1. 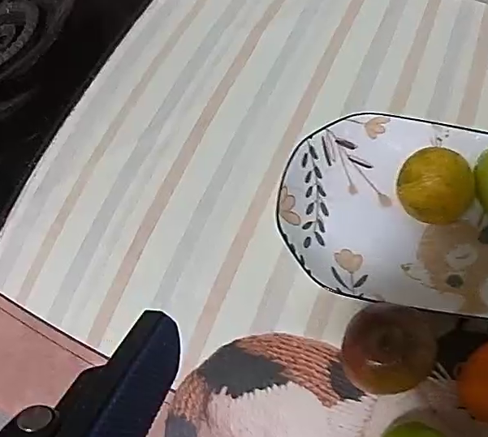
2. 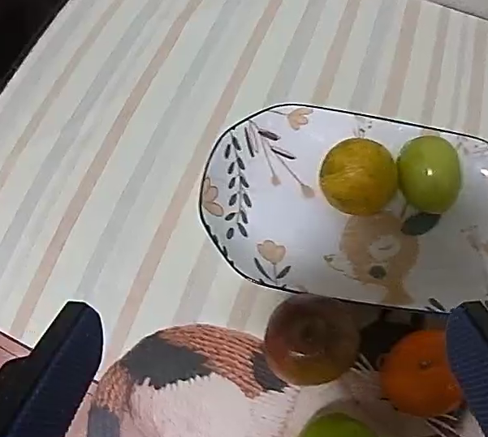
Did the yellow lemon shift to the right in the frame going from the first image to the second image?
No
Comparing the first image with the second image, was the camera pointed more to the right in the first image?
No
